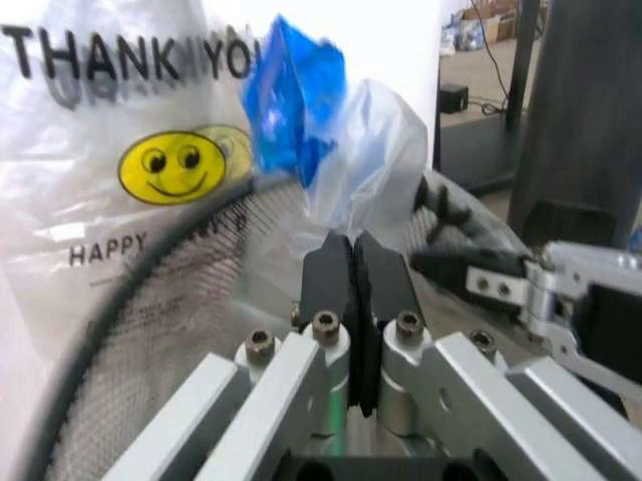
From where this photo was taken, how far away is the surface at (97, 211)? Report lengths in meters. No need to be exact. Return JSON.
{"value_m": 0.32}
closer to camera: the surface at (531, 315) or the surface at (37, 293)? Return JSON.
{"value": "surface at (531, 315)"}
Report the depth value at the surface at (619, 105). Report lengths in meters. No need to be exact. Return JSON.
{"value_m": 0.57}
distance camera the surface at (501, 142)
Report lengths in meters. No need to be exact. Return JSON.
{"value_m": 1.19}
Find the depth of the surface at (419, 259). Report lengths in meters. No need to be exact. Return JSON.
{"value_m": 0.19}
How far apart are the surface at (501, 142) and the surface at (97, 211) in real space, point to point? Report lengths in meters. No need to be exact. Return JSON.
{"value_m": 1.27}
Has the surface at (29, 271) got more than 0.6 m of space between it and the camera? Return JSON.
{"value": false}
